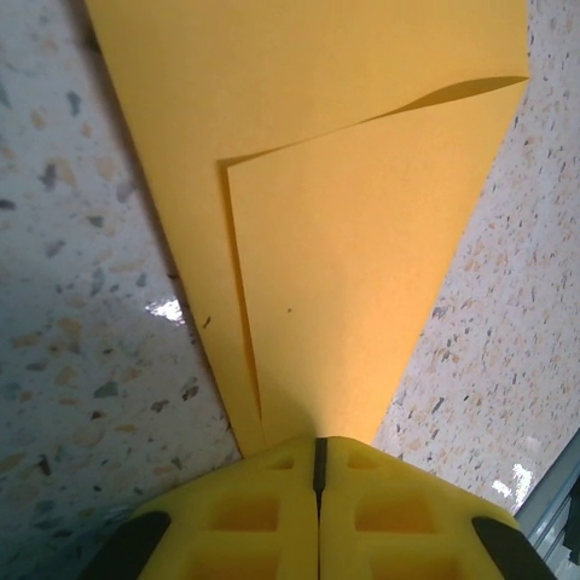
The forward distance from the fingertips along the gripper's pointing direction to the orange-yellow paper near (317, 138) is 0.007 metres.
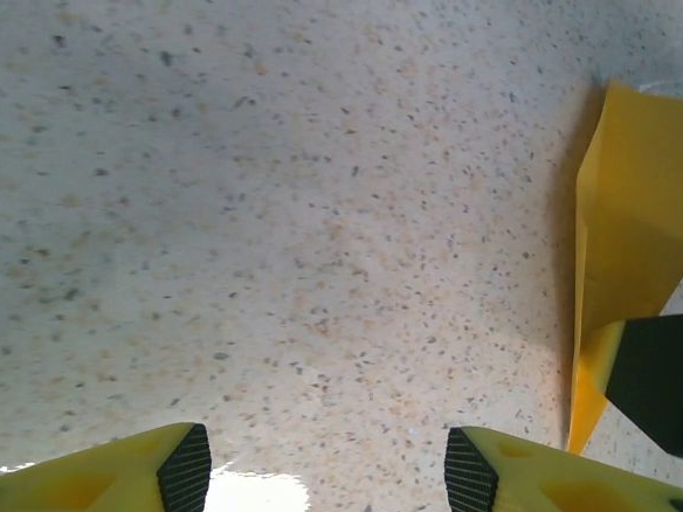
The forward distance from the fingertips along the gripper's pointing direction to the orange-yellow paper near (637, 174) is 0.175 metres.
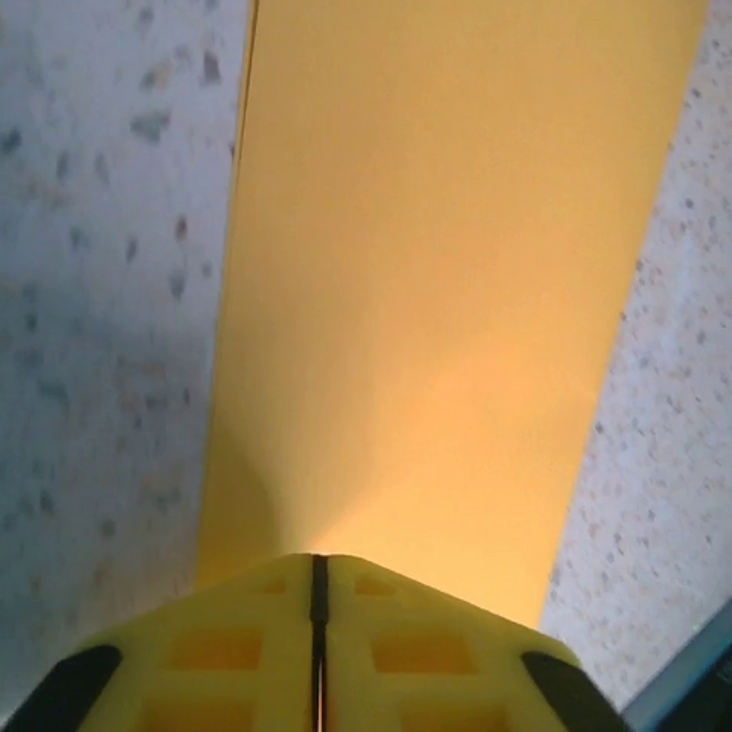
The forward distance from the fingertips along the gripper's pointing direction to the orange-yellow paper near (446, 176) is 0.030 metres.
